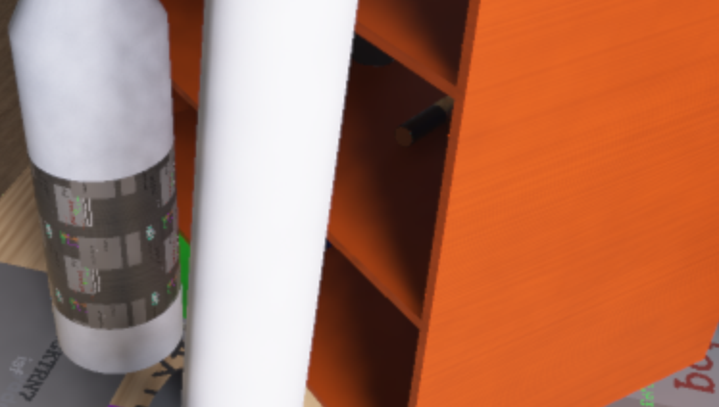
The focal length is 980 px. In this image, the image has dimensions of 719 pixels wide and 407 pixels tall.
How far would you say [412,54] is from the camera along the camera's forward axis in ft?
1.443

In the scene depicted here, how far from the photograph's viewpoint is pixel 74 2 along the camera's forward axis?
1.609ft

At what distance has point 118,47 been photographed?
1.643 ft

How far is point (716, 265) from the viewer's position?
2.048ft

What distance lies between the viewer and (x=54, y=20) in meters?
0.492

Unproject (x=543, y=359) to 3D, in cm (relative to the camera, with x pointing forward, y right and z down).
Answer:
(57.1, 10.0, 8.7)

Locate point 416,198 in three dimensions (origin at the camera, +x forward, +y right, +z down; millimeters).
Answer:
(579, 31, -3)

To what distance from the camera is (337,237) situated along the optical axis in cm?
54.5

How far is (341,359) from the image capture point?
2.137 ft

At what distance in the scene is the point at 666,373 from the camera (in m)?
0.670

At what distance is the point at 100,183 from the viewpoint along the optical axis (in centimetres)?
54.1

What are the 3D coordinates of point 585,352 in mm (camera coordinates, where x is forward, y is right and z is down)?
(593, 127, 86)
